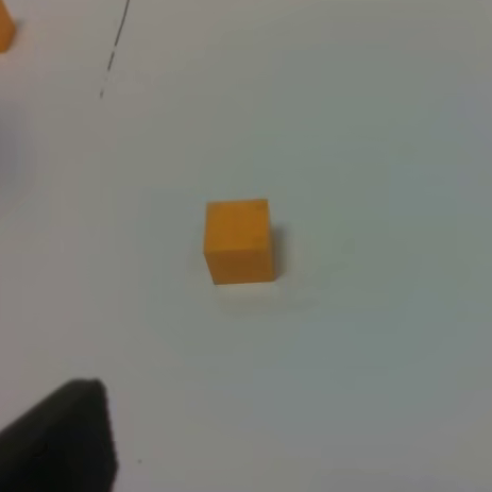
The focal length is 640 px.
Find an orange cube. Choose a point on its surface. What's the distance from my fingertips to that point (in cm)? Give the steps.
Where the fingertips would meet: at (343, 405), depth: about 12.0 cm
Orange cube: at (237, 244), depth: about 37.6 cm
Ahead = object depth - fingertip depth = 37.6 - 12.0 = 25.6 cm
Right of the fingertips: about -5.2 cm
Down from the fingertips: about -2.8 cm
Distance = sqrt(ahead^2 + right^2 + down^2) = sqrt(25.6^2 + (-5.2)^2 + (-2.8)^2) = 26.3 cm
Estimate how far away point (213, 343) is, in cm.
38.2
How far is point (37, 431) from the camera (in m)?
0.10
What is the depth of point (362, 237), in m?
0.43
